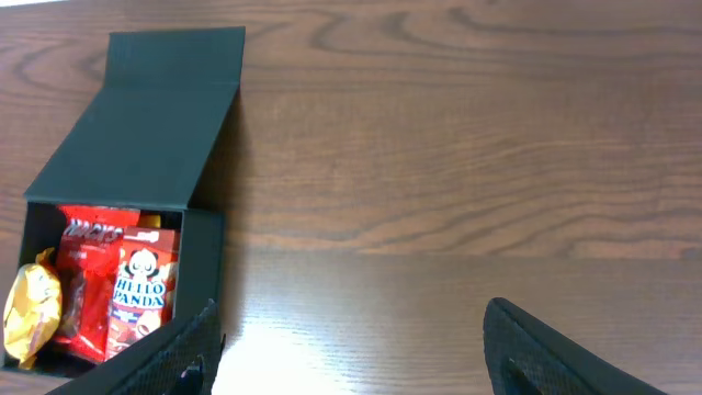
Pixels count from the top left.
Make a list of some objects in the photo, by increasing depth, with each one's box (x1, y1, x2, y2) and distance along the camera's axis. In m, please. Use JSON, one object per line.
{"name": "red snack bag", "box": [106, 227, 179, 359], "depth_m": 0.353}
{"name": "gold snack wrapper", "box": [3, 248, 61, 369], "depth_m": 0.366}
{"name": "red snack bag", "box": [53, 205, 139, 363], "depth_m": 0.387}
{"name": "dark green box", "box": [19, 27, 245, 376], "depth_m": 0.408}

